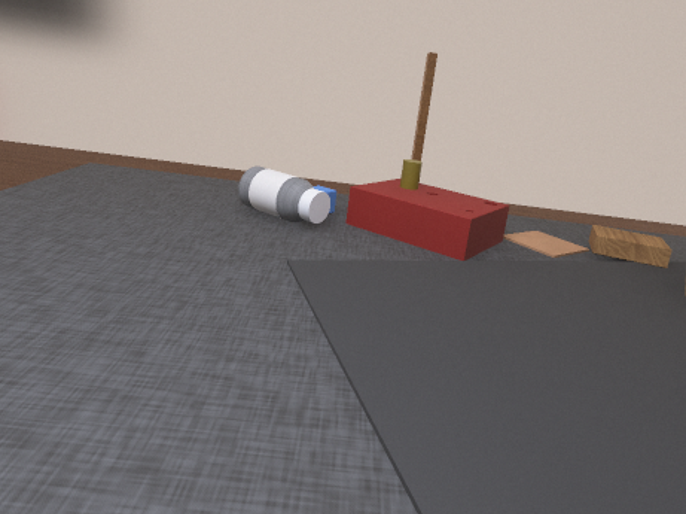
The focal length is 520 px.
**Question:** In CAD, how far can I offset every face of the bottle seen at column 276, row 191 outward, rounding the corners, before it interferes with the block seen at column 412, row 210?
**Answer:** 2.6 cm

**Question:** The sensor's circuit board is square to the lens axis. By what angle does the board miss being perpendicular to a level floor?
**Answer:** 19 degrees

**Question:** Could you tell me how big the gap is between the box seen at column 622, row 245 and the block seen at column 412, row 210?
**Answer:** 8.7 cm

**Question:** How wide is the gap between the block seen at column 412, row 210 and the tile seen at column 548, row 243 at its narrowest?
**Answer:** 1.0 cm

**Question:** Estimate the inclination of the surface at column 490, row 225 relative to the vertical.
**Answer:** 0 degrees

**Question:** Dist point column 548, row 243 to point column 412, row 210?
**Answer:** 15.9 cm

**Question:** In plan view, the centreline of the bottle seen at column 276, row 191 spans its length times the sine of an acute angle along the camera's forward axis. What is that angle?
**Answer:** 39 degrees

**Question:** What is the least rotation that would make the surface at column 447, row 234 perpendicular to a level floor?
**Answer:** 0 degrees

